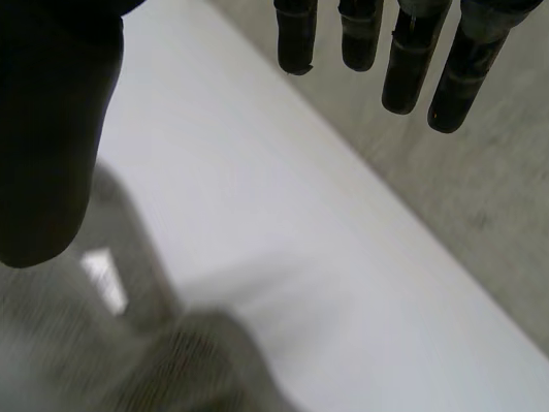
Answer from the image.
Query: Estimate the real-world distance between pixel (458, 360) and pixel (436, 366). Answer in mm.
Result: Around 43 mm
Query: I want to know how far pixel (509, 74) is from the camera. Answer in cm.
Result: Around 56.9 cm
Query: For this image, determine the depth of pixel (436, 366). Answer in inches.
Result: Around 17.9 in
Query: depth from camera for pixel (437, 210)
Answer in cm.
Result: Around 65.9 cm
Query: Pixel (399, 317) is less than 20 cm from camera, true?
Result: No
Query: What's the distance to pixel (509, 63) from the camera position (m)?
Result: Around 0.567 m
